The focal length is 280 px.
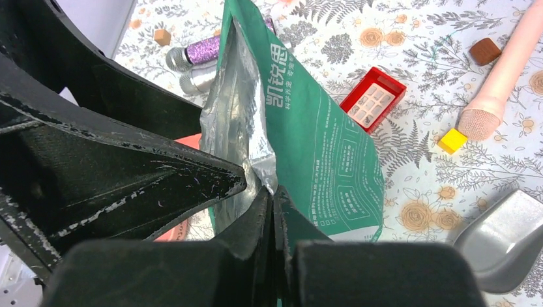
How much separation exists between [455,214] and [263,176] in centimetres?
38.0

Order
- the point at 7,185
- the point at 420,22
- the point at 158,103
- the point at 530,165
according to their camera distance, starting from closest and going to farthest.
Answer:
the point at 7,185
the point at 158,103
the point at 530,165
the point at 420,22

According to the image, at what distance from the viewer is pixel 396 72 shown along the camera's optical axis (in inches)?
18.55

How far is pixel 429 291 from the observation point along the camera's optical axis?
0.098ft

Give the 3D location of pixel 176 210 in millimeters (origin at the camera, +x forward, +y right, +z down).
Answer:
(128, -43, 26)

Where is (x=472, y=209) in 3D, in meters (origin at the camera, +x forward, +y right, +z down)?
(0.391, 0.285, 0.080)

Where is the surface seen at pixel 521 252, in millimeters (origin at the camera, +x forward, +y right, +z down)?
(358, 326, 129)

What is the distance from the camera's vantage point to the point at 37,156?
0.315 ft

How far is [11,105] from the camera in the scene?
0.261 feet

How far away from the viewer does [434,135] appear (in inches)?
16.89

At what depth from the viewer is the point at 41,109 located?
8.3cm

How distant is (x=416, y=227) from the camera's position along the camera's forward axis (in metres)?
0.41

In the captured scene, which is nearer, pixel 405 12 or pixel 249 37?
pixel 249 37

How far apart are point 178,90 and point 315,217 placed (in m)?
0.51

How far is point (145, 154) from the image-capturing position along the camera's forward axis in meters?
0.11

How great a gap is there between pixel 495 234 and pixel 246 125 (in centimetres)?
41.1

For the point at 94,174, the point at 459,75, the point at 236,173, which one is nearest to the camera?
the point at 94,174

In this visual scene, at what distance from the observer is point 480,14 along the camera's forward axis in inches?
17.65

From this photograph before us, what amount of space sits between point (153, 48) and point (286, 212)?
69.2cm

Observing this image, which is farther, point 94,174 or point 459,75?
point 459,75

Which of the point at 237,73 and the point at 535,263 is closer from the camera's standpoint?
the point at 237,73

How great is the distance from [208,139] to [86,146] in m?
0.07

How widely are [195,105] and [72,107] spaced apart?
0.10 meters
